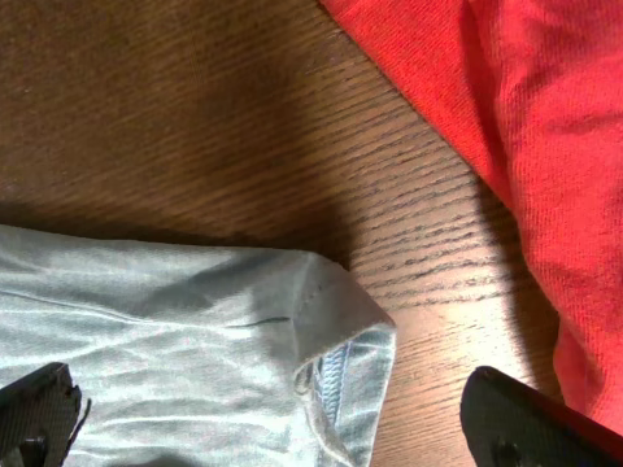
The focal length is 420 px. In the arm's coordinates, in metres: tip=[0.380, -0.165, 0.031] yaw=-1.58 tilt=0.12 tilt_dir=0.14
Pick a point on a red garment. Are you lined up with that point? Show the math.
Red garment: at (545, 79)
Going straight down, the gripper lands at: (271, 304)
Offset right in the image ≈ 0.061 m
Offset up in the image ≈ 0.067 m
Image right, in the arm's axes = (cos(yaw), sin(yaw)) = (cos(-1.58), sin(-1.58)) = (-0.009, -1.000)
Image up, in the arm's axes = (-sin(yaw), cos(yaw)) = (1.000, -0.009)
Move = offset right · image right + offset up · image up = 0.061 · (-0.009, -1.000) + 0.067 · (1.000, -0.009) = (0.066, -0.062) m
Goal = tip + move = (0.380, -0.165) + (0.066, -0.062) = (0.446, -0.227) m
Distance to move = √(0.066² + (-0.062)²) = 0.091 m
Lined up (within 0.02 m)? 0.091 ≥ 0.02, so no
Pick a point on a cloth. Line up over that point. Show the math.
Cloth: at (225, 344)
Going straight down, the gripper lands at: (271, 304)
Offset right in the image ≈ -0.015 m
Offset up in the image ≈ -0.014 m
Image right, in the arm's axes = (cos(yaw), sin(yaw)) = (cos(-1.58), sin(-1.58)) = (-0.009, -1.000)
Image up, in the arm's axes = (-sin(yaw), cos(yaw)) = (1.000, -0.009)
Move = offset right · image right + offset up · image up = -0.015 · (-0.009, -1.000) + (-0.014) · (1.000, -0.009) = (-0.014, 0.015) m
Goal = tip + move = (0.380, -0.165) + (-0.014, 0.015) = (0.366, -0.150) m
Distance to move = √((-0.014)² + 0.015²) = 0.021 m
Lined up before the move (within 0.02 m)? 0.021 ≥ 0.02, so no
